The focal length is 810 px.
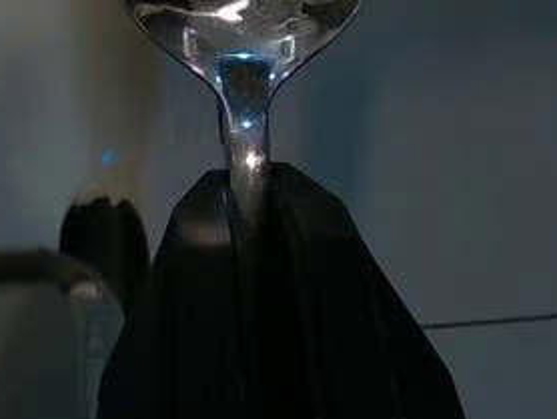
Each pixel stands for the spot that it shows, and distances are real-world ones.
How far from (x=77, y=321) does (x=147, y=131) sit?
365 millimetres

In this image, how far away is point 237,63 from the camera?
116mm

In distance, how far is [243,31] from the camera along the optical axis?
11.5 centimetres

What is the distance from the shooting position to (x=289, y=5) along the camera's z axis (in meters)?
0.115

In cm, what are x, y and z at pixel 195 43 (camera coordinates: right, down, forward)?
(-1.2, -2.4, 11.7)

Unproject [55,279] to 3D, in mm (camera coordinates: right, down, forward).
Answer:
(-93, 29, 335)

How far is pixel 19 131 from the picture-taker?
0.646 metres

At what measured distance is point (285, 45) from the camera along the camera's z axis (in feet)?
0.383

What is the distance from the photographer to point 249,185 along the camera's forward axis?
0.107 meters

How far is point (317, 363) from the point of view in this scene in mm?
73

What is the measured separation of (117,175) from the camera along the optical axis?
2.165ft

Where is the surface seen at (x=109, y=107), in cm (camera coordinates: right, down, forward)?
(-13.8, -8.3, 64.9)

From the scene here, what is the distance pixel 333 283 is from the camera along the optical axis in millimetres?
82
